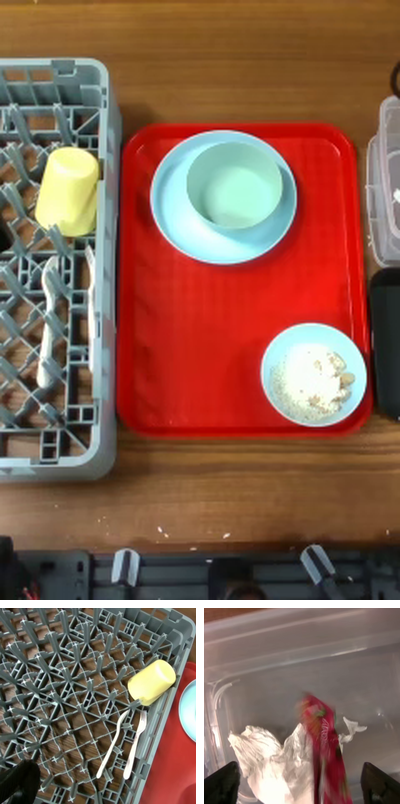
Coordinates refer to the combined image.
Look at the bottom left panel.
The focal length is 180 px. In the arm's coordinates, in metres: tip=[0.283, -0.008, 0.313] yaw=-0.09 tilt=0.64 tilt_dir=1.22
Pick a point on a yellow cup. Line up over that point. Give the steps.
Yellow cup: at (152, 681)
Going straight down, the gripper lands at: (97, 742)
Gap right in the image ≈ 0.101 m
Gap up in the image ≈ 0.123 m
Image right, in the arm's axes = (cos(yaw), sin(yaw)) = (cos(-0.09), sin(-0.09)) = (0.996, -0.090)
Image up, in the arm's axes = (-sin(yaw), cos(yaw)) = (0.090, 0.996)
Move = gap right * image right + gap up * image up = 0.101 * (0.996, -0.090) + 0.123 * (0.090, 0.996) = (0.112, 0.113) m
Goal = tip + move = (0.283, -0.008) + (0.112, 0.113) = (0.395, 0.105) m
Distance to move = sqrt(0.112^2 + 0.113^2) = 0.159 m
Lined up before moving (within 0.02 m)? 0.159 >= 0.02, so no
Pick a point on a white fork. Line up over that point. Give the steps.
White fork: at (135, 744)
Going straight down, the gripper lands at: (97, 742)
Gap right in the image ≈ 0.085 m
Gap up in the image ≈ -0.004 m
Image right, in the arm's axes = (cos(yaw), sin(yaw)) = (cos(-0.09), sin(-0.09)) = (0.996, -0.090)
Image up, in the arm's axes = (-sin(yaw), cos(yaw)) = (0.090, 0.996)
Move = gap right * image right + gap up * image up = 0.085 * (0.996, -0.090) + (-0.004) * (0.090, 0.996) = (0.084, -0.012) m
Goal = tip + move = (0.283, -0.008) + (0.084, -0.012) = (0.367, -0.020) m
Distance to move = sqrt(0.084^2 + (-0.012)^2) = 0.085 m
Lined up before moving (within 0.02 m)? 0.085 >= 0.02, so no
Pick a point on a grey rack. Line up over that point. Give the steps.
Grey rack: at (31, 689)
Going straight down, the gripper lands at: (97, 742)
Gap right in the image ≈ -0.140 m
Gap up in the image ≈ 0.108 m
Image right, in the arm's axes = (cos(yaw), sin(yaw)) = (cos(-0.09), sin(-0.09)) = (0.996, -0.090)
Image up, in the arm's axes = (-sin(yaw), cos(yaw)) = (0.090, 0.996)
Move = gap right * image right + gap up * image up = -0.140 * (0.996, -0.090) + 0.108 * (0.090, 0.996) = (-0.130, 0.120) m
Goal = tip + move = (0.283, -0.008) + (-0.130, 0.120) = (0.153, 0.112) m
Distance to move = sqrt((-0.130)^2 + 0.120^2) = 0.177 m
Lined up before moving (within 0.02 m)? 0.177 >= 0.02, so no
